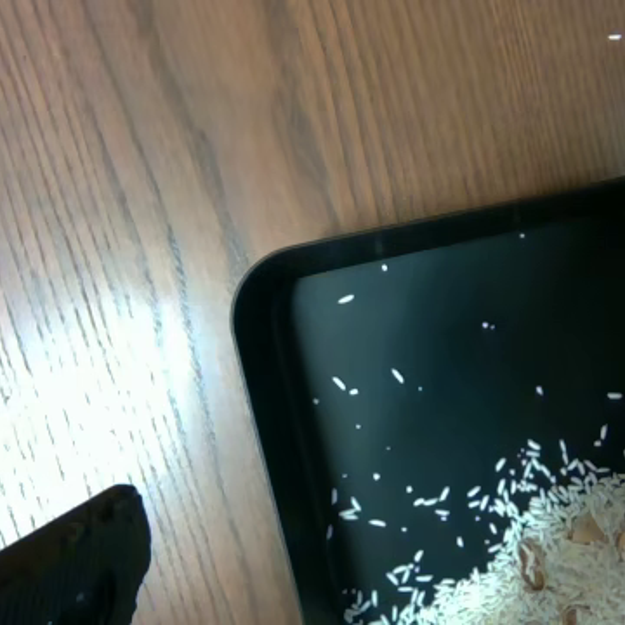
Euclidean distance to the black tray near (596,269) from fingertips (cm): 18.3
